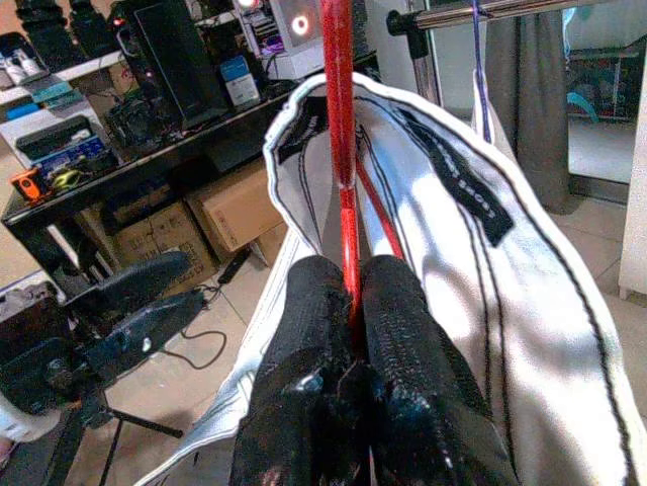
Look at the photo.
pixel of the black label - (466, 182)
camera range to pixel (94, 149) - 1297 millimetres
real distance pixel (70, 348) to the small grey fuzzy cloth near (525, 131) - not in this picture
